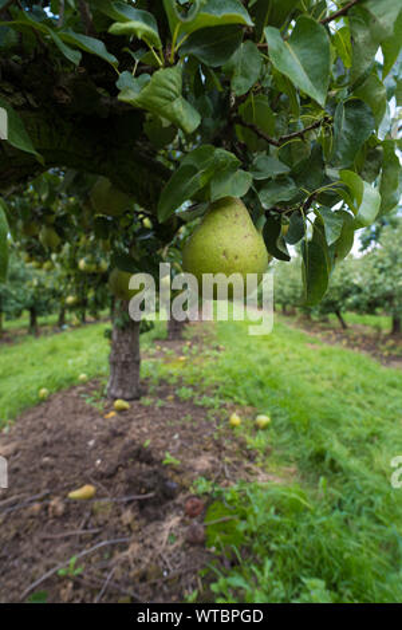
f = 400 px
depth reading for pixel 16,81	432 mm
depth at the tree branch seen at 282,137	426 mm
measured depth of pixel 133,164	584 mm
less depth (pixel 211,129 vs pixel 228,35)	Pixel 228,35
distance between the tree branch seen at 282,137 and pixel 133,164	243 mm
